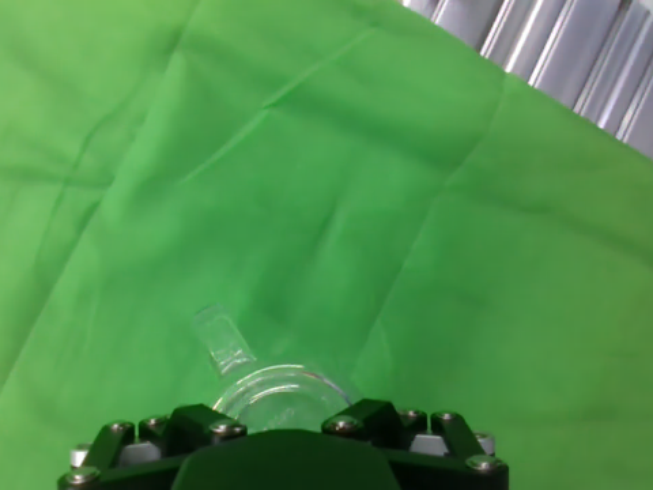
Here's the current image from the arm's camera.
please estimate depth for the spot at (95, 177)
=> It's roughly 30.5 cm from the lens.
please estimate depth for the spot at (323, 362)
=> It's roughly 37.5 cm from the lens.
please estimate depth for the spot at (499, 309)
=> It's roughly 42.6 cm from the lens.
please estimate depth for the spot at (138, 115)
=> It's roughly 31.0 cm from the lens.
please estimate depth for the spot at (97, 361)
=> It's roughly 31.9 cm from the lens.
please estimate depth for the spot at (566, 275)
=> It's roughly 44.5 cm from the lens.
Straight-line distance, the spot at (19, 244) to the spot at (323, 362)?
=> Approximately 18.3 cm.
